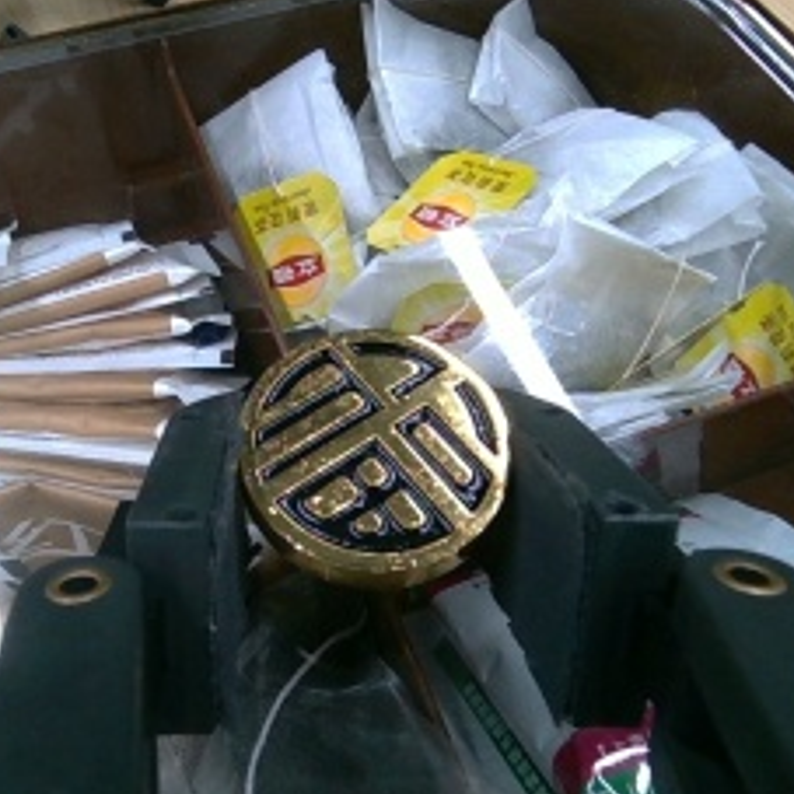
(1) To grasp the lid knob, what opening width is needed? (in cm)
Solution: ~3.1 cm
